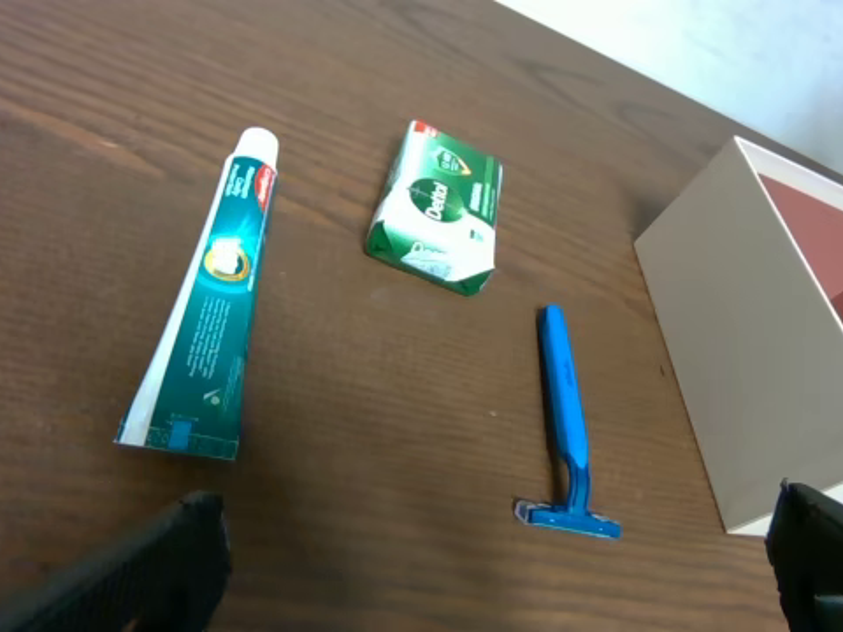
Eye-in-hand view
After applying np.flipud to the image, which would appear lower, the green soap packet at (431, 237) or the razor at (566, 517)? the green soap packet
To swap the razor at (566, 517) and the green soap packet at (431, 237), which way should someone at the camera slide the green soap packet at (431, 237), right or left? right
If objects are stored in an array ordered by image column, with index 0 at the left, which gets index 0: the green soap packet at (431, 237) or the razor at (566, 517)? the green soap packet
